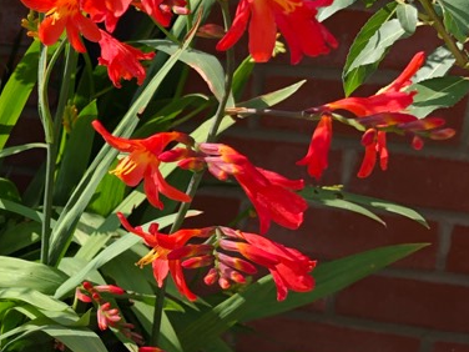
How far from the camera would you say the red brick at pixel <332, 341> is?
A: 2.70 m B: 1.75 m
-> B
